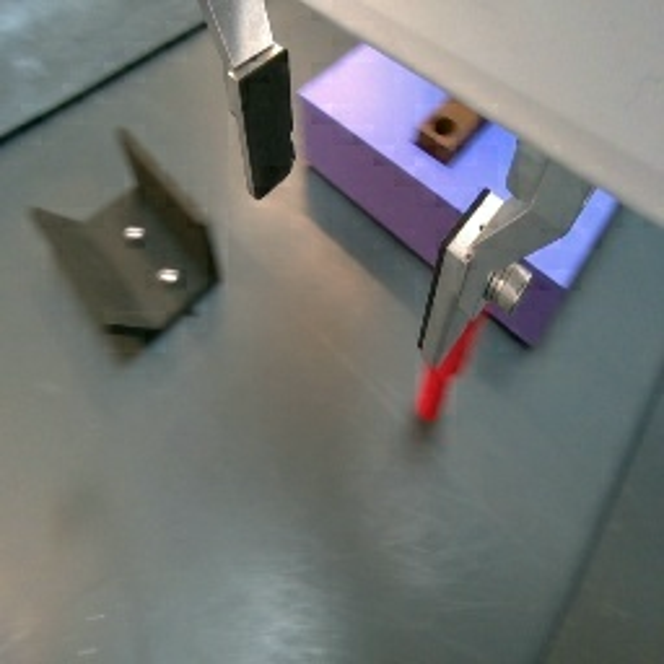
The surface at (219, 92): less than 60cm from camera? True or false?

true

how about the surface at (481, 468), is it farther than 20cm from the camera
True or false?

true

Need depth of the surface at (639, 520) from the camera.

21.4cm

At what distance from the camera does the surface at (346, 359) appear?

28.4cm

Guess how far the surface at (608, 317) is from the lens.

29.7cm

